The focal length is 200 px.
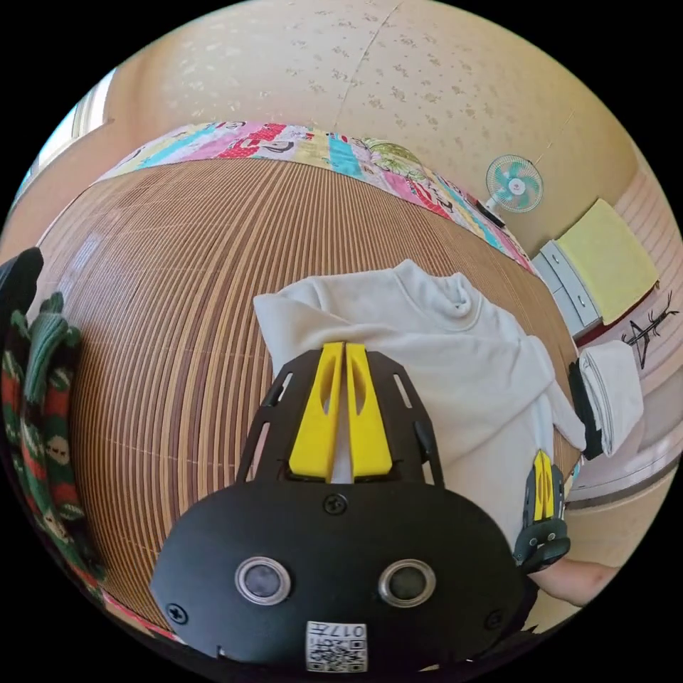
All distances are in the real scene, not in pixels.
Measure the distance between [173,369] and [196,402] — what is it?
0.126 ft

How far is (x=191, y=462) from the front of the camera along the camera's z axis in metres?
0.12

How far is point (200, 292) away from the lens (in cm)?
17.7

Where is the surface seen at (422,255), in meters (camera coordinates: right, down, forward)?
(0.159, -0.183, 0.354)

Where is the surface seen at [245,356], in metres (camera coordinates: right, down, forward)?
(-0.087, 0.008, 0.167)

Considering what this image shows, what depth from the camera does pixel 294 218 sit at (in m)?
0.28

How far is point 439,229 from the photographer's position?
460 mm

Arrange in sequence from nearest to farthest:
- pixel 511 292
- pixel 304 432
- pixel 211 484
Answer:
pixel 304 432 < pixel 211 484 < pixel 511 292

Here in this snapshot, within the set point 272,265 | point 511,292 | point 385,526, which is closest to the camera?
point 385,526

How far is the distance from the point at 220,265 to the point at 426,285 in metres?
0.26

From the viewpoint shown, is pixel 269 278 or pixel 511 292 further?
pixel 511 292

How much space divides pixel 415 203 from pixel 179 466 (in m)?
0.76

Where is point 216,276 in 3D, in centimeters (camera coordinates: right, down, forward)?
(-14.1, -8.0, 19.1)

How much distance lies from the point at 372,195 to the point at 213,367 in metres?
0.52

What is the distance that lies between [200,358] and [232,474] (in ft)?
0.33

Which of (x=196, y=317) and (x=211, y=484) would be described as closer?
(x=211, y=484)

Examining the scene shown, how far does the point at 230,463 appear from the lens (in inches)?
4.98

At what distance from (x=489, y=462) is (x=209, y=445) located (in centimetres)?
30.8

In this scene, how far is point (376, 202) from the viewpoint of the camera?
1.319 ft

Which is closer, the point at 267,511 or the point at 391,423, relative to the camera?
the point at 267,511

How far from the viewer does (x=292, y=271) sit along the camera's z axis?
0.23m

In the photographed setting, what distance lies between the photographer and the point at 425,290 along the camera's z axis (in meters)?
0.25

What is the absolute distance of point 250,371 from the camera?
16.4cm
